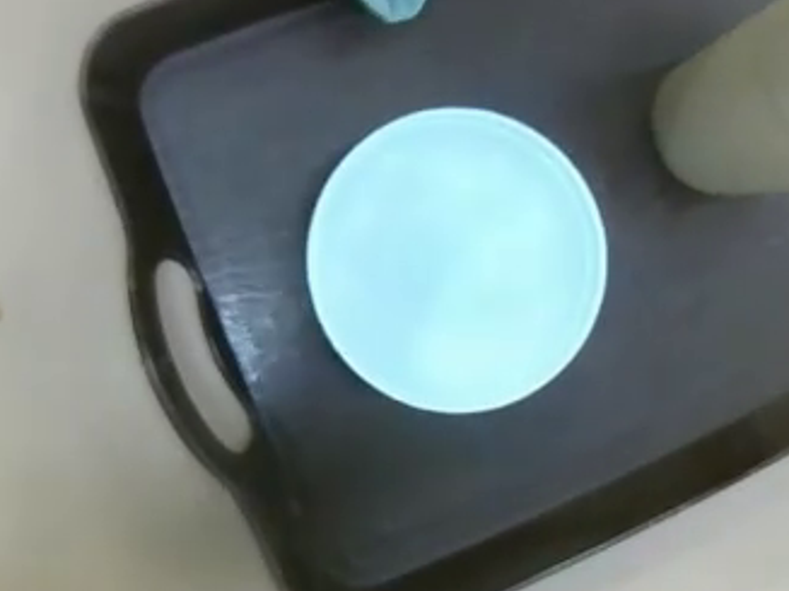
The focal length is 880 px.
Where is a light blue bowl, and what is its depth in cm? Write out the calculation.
Pixel: (457, 232)
Endpoints: (456, 109), (456, 413)
Size in the image = 413 − 109 = 304 px
Physical size ≈ 12.2 cm
Depth = focal length × physical size / size in the image = 880 × 12.2 / 304 = 35.3 cm
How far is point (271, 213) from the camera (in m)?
0.365
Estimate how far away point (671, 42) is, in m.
0.409
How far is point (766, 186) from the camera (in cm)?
34.9
